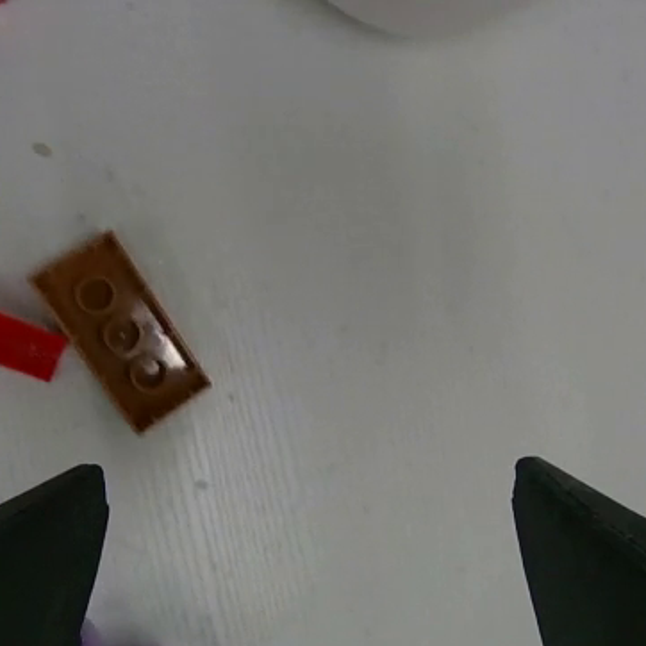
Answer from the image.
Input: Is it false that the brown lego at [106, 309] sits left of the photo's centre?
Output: no
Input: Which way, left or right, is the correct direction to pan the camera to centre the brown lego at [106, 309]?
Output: left
